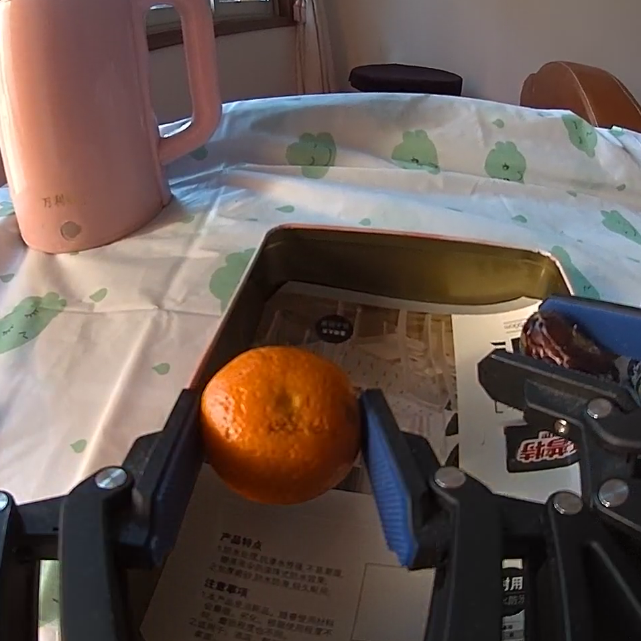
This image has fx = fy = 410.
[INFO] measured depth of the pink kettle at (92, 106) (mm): 245
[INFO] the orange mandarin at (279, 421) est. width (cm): 4.1
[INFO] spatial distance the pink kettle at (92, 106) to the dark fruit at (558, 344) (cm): 29.8
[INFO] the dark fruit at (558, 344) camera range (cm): 10.5
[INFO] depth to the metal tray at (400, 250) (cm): 19.7
